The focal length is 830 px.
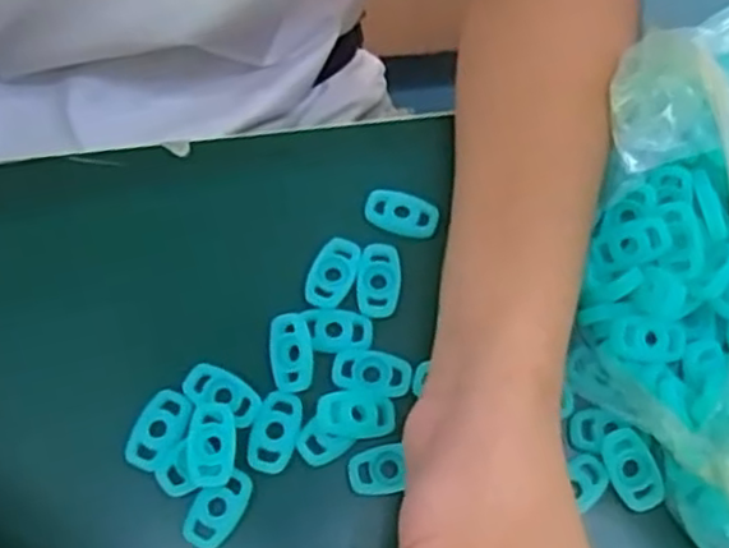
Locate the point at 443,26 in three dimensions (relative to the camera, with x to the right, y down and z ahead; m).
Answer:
(0.104, -0.324, 1.086)

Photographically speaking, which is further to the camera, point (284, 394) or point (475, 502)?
point (284, 394)

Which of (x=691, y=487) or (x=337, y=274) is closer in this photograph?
(x=691, y=487)

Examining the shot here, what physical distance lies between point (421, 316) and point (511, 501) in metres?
0.127

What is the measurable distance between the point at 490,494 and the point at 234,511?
0.119 meters

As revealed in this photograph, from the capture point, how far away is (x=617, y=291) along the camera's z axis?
0.334 meters

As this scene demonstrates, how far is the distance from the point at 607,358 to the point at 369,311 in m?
0.099

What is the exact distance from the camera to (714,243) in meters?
0.329

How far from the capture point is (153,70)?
44.2 centimetres

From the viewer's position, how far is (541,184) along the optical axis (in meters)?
0.311

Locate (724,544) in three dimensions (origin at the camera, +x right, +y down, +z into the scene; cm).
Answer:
(13.1, 9.8, 29.9)

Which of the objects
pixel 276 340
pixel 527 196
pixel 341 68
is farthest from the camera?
pixel 341 68

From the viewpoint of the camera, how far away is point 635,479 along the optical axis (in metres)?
0.327

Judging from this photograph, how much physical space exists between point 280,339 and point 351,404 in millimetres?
42

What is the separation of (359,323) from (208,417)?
0.072 metres

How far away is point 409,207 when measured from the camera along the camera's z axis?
14.53 inches

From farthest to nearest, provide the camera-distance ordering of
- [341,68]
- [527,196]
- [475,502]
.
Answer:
[341,68] > [527,196] > [475,502]

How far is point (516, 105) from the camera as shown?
32.9 centimetres

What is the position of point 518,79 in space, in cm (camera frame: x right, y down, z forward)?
(6.2, -7.8, 33.1)

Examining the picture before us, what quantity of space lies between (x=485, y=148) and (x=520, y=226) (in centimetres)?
4.6

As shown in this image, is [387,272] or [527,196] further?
[387,272]

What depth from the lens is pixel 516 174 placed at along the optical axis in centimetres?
31.8

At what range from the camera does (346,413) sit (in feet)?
1.070
